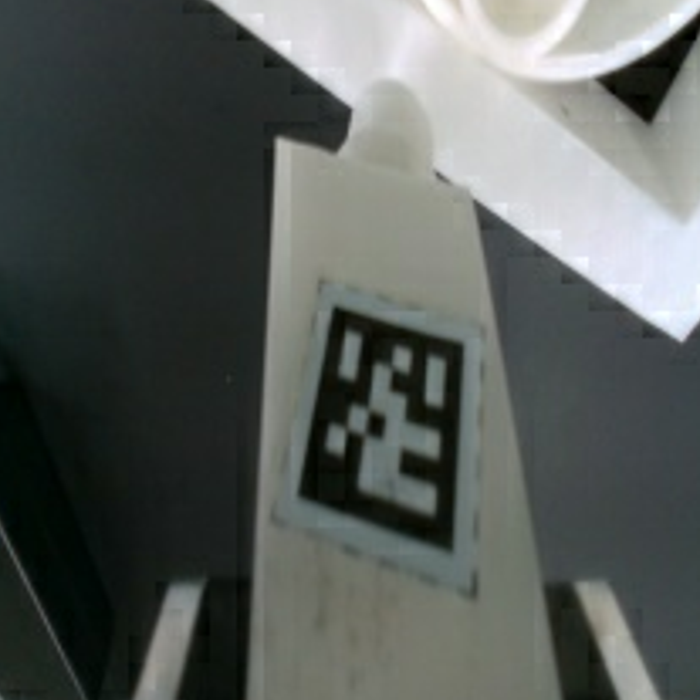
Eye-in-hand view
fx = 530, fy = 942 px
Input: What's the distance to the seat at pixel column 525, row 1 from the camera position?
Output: 5.3in.
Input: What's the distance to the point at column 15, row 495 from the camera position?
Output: 9.0in.
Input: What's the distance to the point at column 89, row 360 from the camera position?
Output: 8.9in.
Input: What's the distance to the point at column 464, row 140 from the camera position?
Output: 5.6in.
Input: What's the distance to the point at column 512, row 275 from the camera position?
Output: 7.6in.
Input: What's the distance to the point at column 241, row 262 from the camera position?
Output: 7.8in.
